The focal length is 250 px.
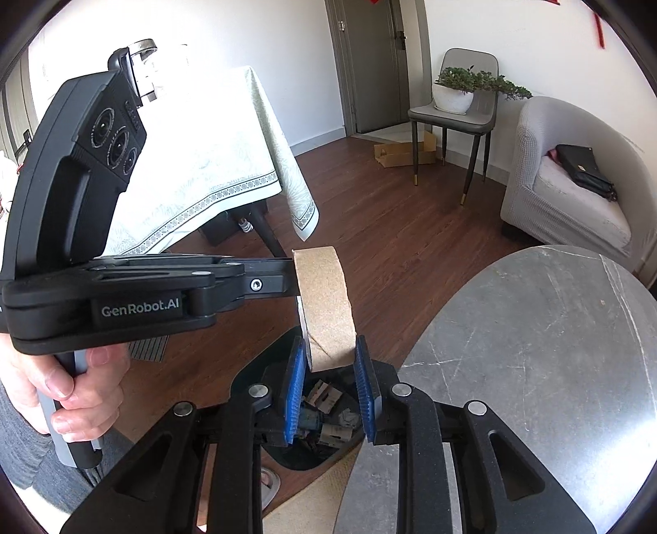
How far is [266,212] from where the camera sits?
1311 mm

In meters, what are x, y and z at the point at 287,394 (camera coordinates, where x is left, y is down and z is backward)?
(0.014, 0.040, -0.079)

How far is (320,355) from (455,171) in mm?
1693

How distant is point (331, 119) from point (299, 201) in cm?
180.6

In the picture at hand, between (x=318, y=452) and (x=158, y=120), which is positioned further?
(x=318, y=452)

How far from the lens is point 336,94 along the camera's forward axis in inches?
69.28

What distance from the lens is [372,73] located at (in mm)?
1735

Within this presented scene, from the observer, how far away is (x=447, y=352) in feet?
0.502

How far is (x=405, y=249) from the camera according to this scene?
38.15 inches

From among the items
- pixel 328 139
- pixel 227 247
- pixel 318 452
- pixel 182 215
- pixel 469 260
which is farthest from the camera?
pixel 328 139

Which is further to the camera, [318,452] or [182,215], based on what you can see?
[318,452]

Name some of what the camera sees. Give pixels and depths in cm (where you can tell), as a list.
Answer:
- ring [325,304]
- dark bin [288,456]: 35.5 cm

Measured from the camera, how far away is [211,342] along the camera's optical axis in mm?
801

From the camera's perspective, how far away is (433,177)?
1.358m

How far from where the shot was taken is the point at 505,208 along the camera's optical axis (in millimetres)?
819

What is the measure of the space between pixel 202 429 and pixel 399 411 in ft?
0.209

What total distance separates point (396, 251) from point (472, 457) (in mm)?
962

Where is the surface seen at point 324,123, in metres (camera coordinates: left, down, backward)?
(0.033, -1.310, -1.876)
